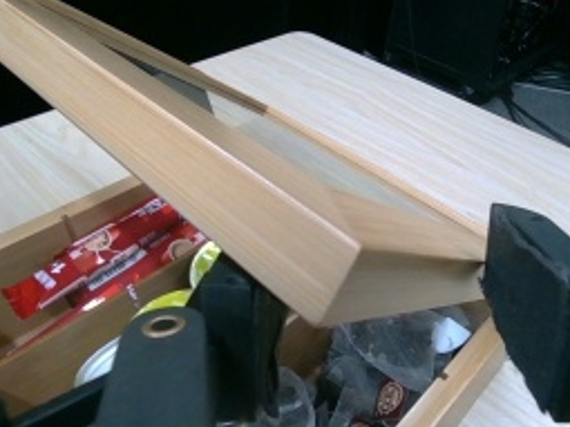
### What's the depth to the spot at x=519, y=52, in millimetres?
Around 1887 millimetres

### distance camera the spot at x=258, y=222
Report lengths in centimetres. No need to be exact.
Around 7 centimetres

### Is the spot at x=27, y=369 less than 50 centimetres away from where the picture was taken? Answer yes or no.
Yes

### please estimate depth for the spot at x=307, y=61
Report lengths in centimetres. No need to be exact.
Around 61 centimetres

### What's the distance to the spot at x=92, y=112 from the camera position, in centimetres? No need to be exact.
Around 10 centimetres

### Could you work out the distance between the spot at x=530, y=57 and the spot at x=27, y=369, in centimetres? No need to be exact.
Around 212 centimetres

